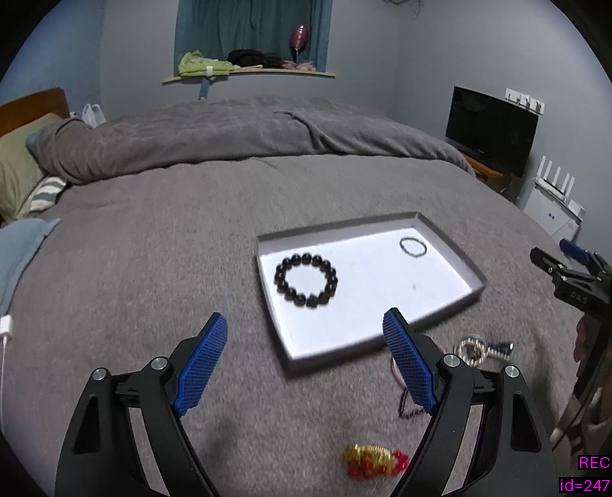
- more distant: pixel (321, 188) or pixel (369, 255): pixel (321, 188)
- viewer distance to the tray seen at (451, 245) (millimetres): 330
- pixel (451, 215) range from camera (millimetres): 468
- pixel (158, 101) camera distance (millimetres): 1444
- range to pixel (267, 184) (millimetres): 521
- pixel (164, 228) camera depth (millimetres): 372
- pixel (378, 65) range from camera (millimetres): 1847
